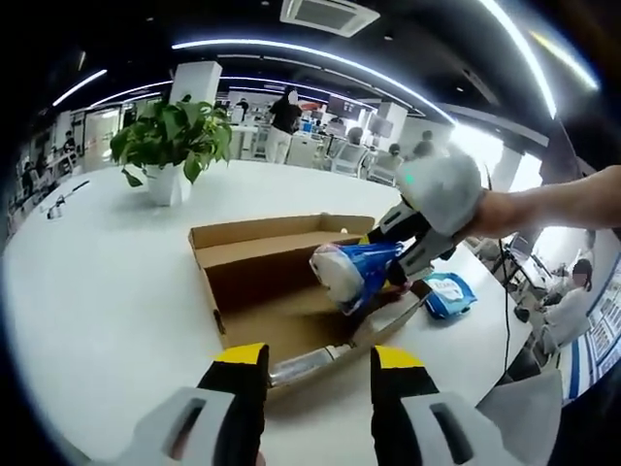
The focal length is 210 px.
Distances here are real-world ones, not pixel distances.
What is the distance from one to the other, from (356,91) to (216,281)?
659.7 cm

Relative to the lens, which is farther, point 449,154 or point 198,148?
point 198,148

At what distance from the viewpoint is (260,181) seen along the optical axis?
72.5 cm

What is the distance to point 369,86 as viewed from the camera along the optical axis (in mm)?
3805

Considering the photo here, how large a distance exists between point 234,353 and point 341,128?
3.541 m

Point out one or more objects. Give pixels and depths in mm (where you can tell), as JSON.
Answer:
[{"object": "potted green plant", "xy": [173, 147], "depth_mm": 332}, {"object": "white round table", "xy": [96, 292]}, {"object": "open brown cardboard shoe box", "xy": [255, 276], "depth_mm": 266}]

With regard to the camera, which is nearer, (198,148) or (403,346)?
(403,346)

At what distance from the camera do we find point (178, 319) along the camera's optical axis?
22.8 centimetres

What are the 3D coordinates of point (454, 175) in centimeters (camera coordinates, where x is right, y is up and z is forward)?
(11.5, 6.6, 13.8)

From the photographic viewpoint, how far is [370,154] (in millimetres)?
2965

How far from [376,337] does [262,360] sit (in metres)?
0.193

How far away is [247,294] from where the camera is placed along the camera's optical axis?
0.910ft

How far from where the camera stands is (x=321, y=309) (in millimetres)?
317

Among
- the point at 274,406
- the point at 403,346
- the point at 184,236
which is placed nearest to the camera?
the point at 274,406

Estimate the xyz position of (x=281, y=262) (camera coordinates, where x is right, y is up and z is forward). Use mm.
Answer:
(-53, -14, 280)

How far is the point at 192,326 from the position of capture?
0.230m

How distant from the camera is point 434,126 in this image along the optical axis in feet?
13.287

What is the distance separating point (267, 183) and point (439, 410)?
0.778m
